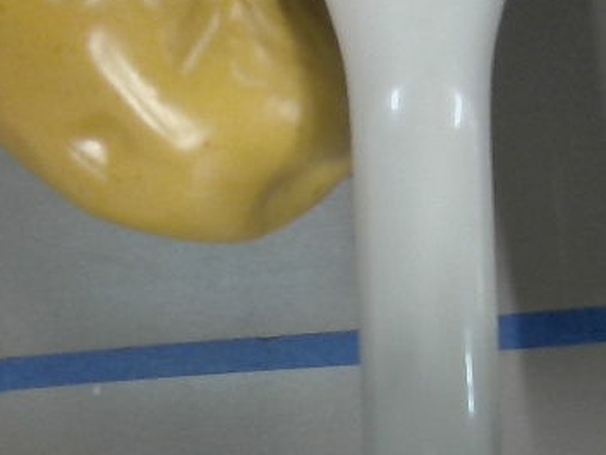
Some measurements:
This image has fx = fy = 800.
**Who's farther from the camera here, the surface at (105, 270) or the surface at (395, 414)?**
the surface at (105, 270)

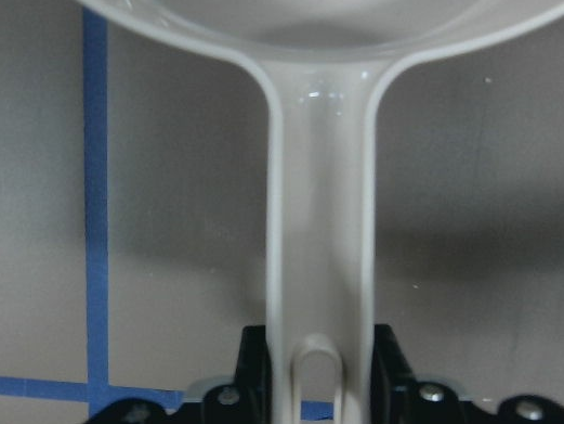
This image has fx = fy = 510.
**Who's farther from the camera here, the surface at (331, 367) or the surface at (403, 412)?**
the surface at (331, 367)

